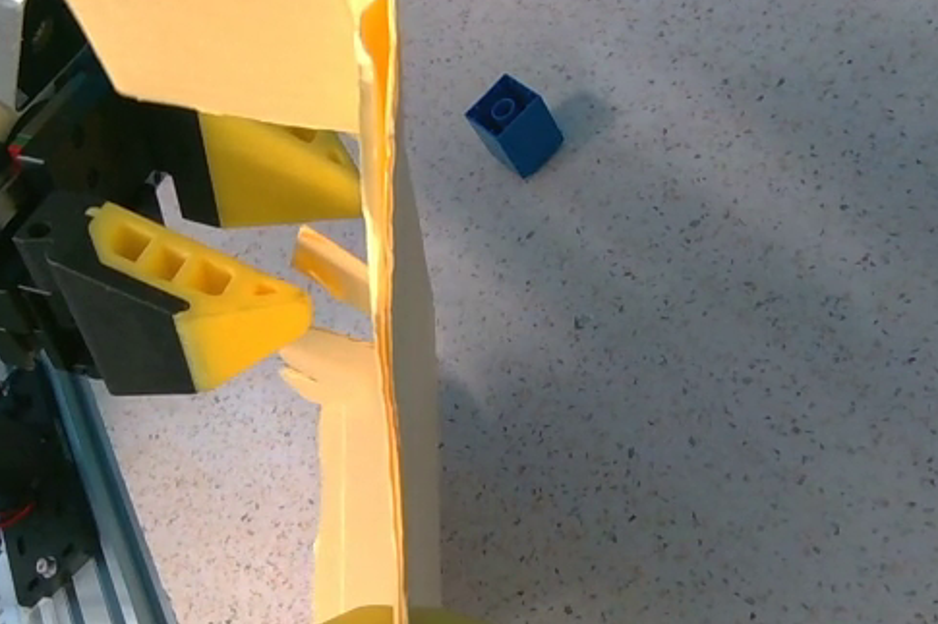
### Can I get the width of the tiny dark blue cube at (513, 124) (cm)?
5.1

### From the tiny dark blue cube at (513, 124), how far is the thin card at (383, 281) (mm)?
346

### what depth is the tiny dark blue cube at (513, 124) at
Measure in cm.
39.4

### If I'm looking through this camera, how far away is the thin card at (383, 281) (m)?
0.075

